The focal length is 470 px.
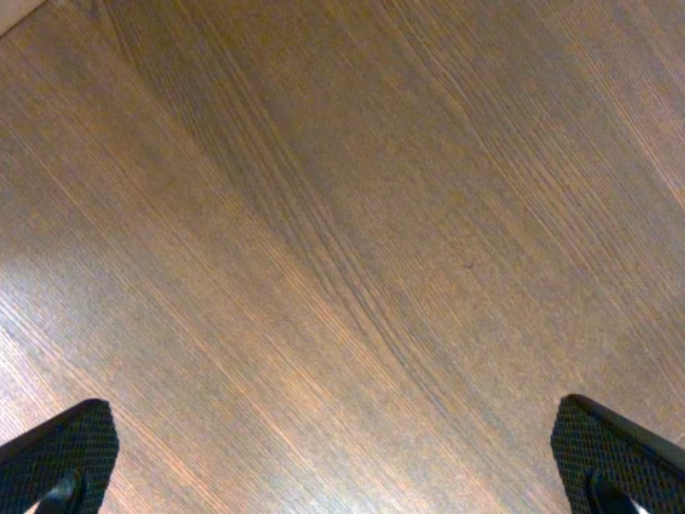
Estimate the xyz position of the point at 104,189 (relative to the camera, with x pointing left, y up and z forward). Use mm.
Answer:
(177, 50, 342)

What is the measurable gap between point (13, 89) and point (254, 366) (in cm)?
27.0

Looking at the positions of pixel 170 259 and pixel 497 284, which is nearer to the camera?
pixel 170 259

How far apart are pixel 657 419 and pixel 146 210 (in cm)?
46.0

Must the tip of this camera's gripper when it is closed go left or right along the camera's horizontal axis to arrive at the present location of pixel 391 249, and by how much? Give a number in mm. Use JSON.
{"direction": "right", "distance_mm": 41}

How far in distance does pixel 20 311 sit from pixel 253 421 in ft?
0.632

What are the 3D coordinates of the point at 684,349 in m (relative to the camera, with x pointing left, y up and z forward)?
(-0.298, -0.080, 0.402)

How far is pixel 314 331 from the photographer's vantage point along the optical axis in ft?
1.193

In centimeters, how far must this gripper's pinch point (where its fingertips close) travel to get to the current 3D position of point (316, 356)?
27.4

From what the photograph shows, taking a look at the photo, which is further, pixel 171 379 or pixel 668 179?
pixel 668 179

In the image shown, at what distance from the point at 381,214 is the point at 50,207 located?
24.8cm

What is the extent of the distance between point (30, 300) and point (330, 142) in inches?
10.01

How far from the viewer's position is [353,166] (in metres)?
0.362

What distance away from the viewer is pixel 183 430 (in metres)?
0.357

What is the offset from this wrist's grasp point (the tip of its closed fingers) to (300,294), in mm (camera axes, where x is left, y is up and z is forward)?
(31, 5, 266)

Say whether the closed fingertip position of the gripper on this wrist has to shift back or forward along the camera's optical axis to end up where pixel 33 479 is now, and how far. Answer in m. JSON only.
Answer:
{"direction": "back", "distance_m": 0.025}

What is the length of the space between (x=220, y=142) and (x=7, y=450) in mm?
306

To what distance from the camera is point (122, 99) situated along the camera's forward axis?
341 millimetres

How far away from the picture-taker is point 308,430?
0.367 metres

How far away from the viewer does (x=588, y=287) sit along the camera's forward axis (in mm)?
389

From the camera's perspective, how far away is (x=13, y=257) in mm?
338

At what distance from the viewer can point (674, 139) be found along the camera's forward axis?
0.392 metres

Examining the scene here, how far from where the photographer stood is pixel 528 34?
375mm

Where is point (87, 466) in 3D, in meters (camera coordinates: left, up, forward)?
(0.047, -0.039, 0.085)
